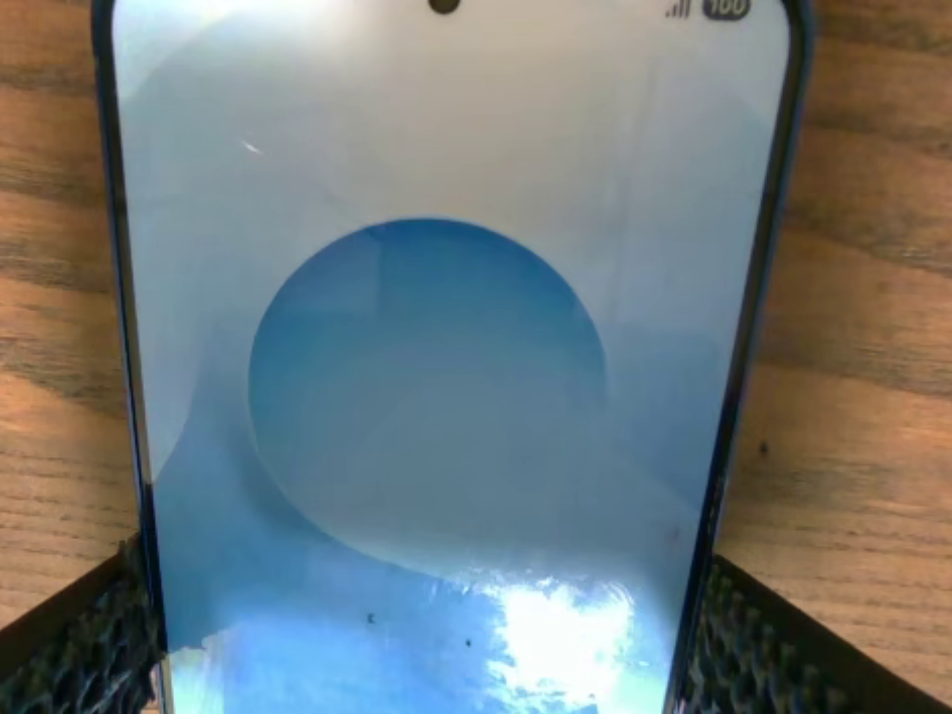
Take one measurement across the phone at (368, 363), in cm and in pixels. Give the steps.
Physical size: about 7.4 cm
Edge pixels: (126, 363), (745, 363)
Size in the image = 745 - 126 = 619 px
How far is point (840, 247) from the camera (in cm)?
8.1
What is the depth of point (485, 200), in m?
0.07
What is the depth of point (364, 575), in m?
0.09
